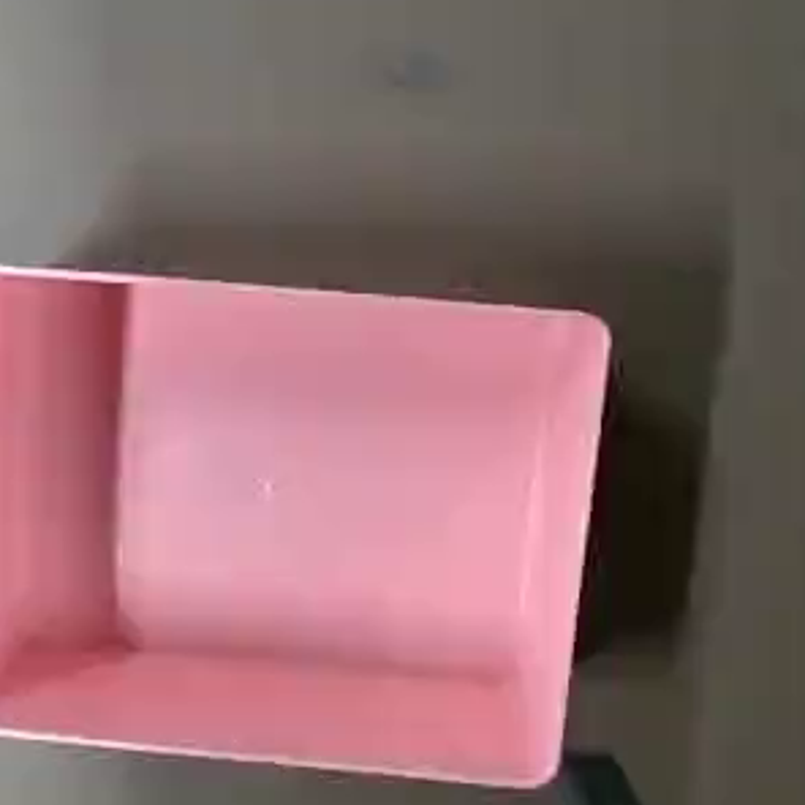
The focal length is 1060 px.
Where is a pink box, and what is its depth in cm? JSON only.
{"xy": [262, 523], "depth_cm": 61.5}
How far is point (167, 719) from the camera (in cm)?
55.6
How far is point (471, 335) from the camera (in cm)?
59.3
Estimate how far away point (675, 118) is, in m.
0.57
